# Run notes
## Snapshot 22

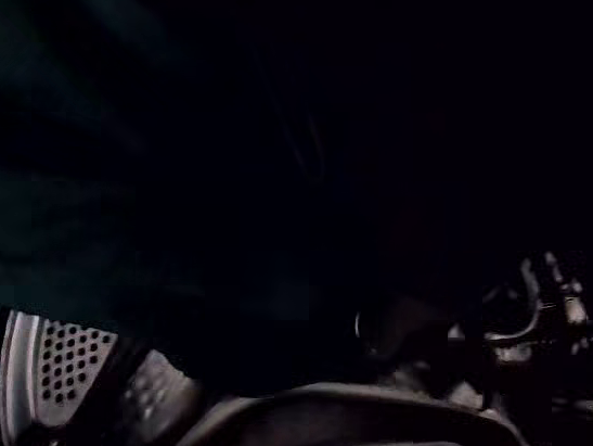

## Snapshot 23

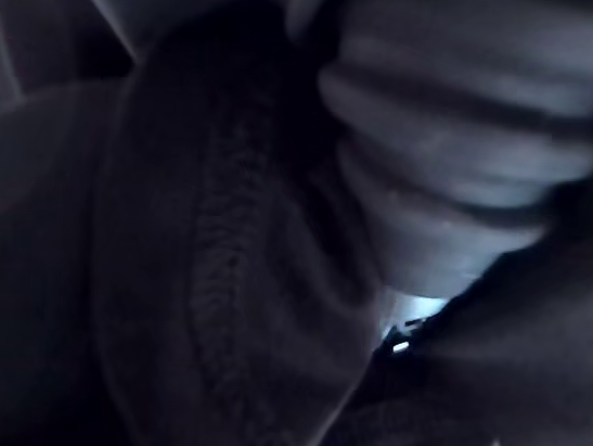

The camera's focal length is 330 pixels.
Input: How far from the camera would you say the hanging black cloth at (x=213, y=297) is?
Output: ~2.2 inches
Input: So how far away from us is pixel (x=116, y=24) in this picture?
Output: ~2.6 inches
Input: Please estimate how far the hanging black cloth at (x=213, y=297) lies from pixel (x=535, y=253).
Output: ~2.8 inches
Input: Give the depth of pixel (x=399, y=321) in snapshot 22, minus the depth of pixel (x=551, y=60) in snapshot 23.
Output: 1.7 inches
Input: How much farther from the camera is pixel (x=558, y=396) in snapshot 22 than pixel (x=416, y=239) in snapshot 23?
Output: 1.0 inches
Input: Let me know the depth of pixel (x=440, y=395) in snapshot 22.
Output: ~4.2 inches
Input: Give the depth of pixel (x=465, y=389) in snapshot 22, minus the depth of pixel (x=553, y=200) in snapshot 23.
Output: 1.5 inches
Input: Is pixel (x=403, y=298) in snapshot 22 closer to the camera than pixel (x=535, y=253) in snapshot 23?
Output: No
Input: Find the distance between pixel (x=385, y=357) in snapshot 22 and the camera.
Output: ~3.8 inches
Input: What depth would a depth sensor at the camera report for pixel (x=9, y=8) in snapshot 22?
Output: ~1.9 inches
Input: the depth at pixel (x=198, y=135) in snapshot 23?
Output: ~2.5 inches
